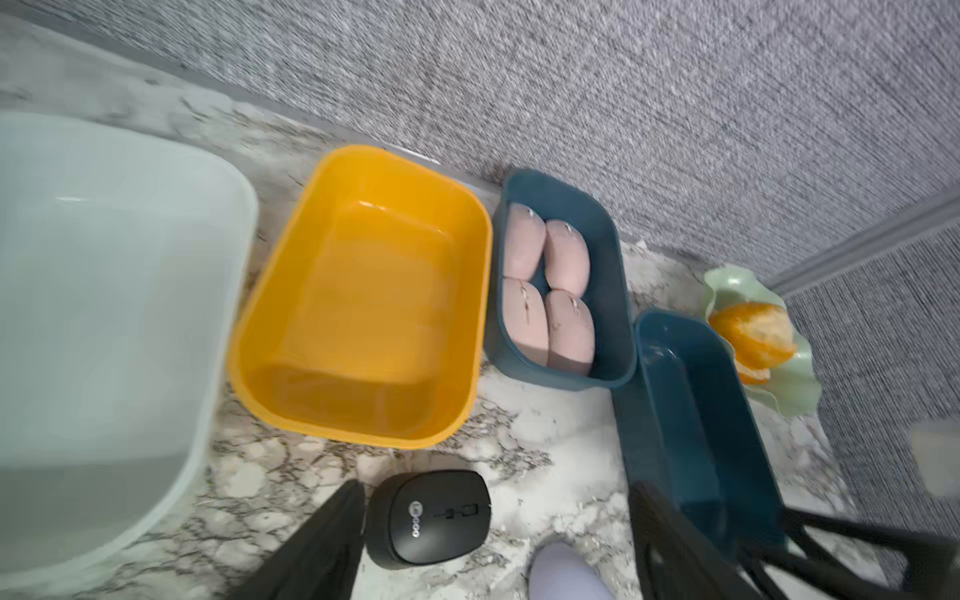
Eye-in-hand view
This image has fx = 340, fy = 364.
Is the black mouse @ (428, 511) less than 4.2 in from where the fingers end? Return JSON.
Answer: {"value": false}
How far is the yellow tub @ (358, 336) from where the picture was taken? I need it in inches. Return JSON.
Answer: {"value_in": 11.5}
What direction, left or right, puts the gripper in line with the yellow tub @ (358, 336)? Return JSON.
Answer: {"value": "left"}
